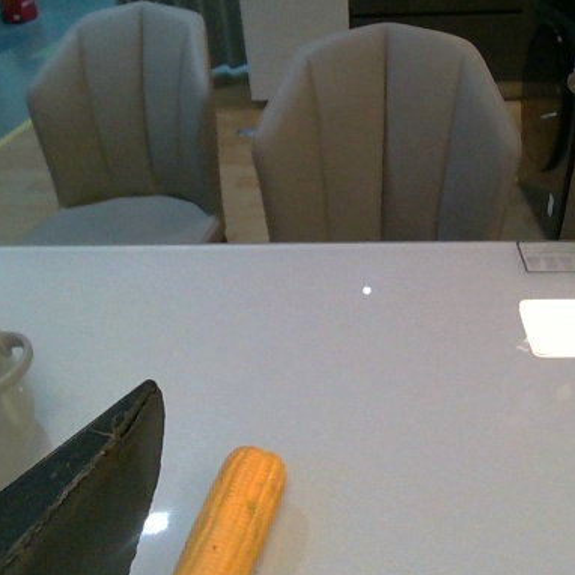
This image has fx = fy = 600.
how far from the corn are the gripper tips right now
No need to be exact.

0.35 meters

